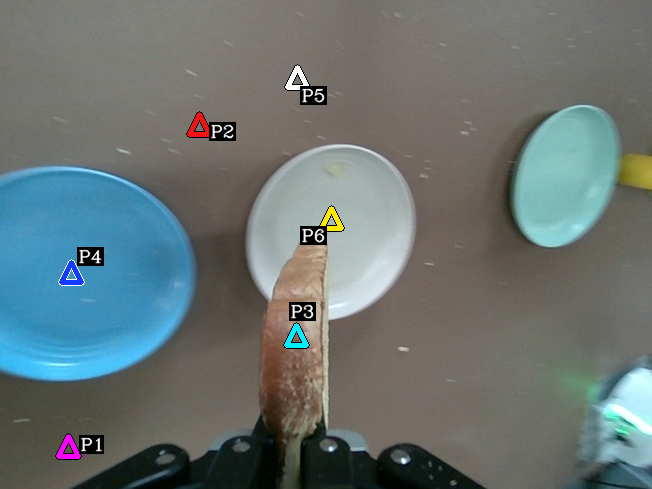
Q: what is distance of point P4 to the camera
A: 38.2 centimeters
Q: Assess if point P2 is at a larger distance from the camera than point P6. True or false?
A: false
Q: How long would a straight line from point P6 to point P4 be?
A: 26.3 centimeters
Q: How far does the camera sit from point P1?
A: 43.3 centimeters
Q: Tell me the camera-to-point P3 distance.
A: 12.3 centimeters
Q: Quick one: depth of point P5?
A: 42.6 centimeters
